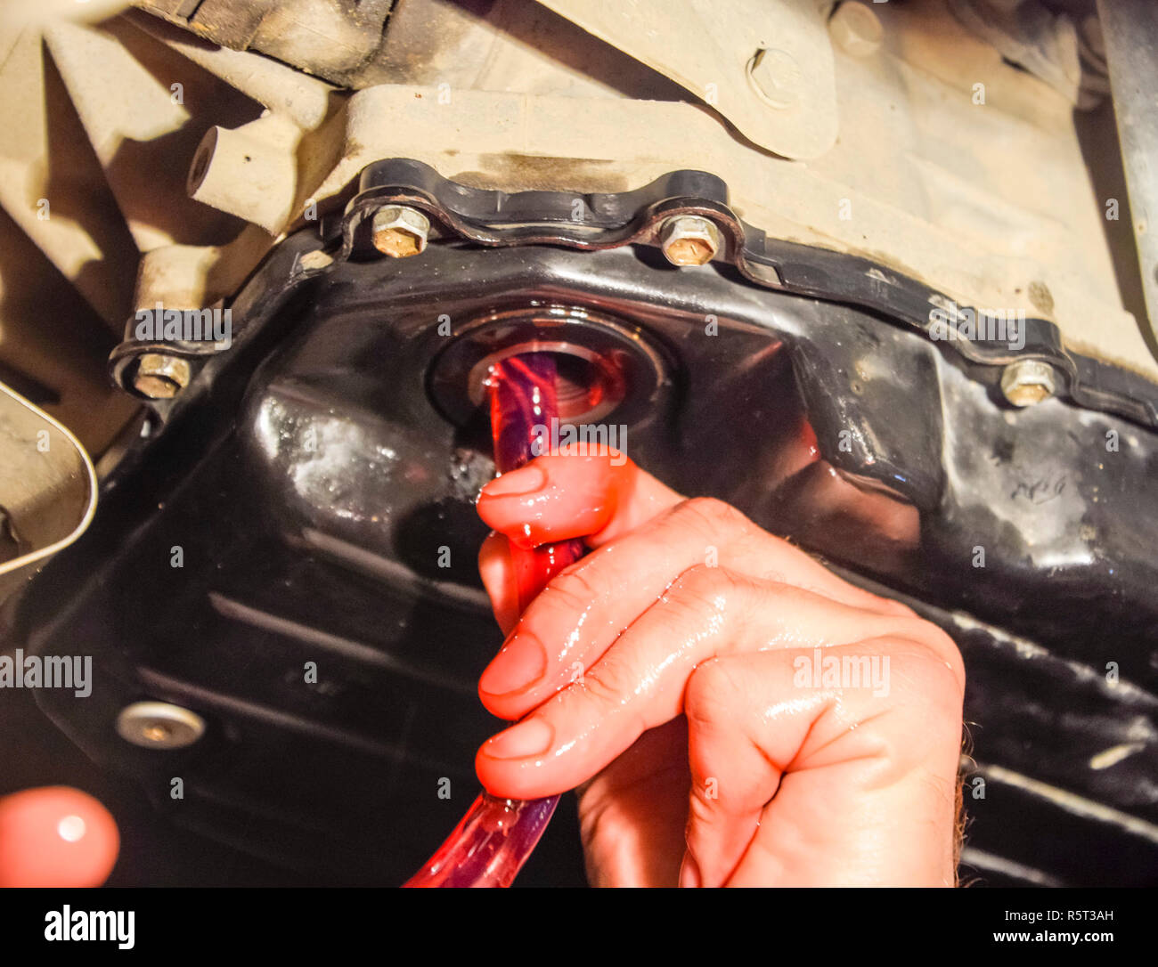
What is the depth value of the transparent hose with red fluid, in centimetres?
about 34.7 cm

